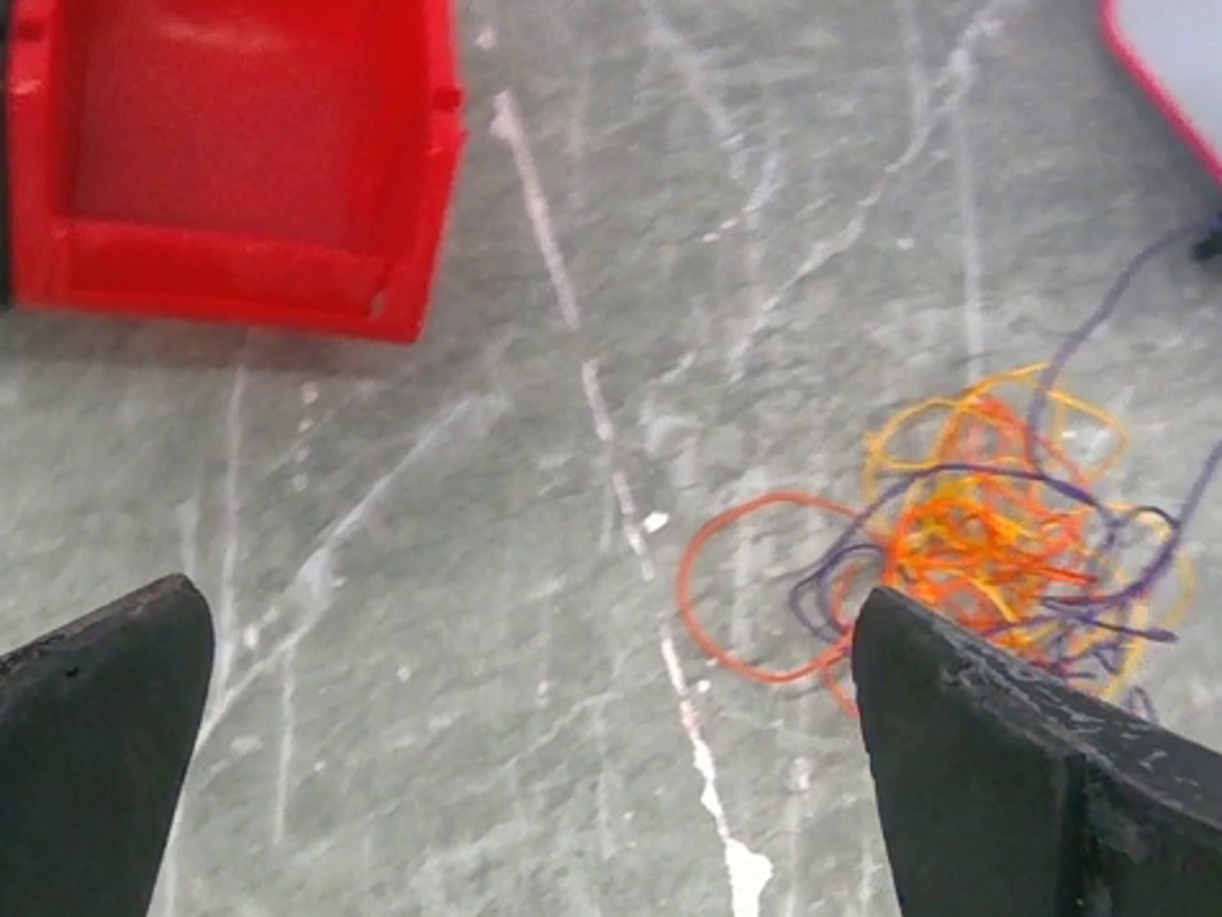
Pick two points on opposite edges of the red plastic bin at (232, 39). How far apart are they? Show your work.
Actual size ≈ 12.2 cm
Edges: (8, 93), (460, 93)
Size in pixels = 460 - 8 = 452 px
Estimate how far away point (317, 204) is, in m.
0.389
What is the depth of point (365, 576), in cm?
36.0
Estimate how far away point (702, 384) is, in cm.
42.1
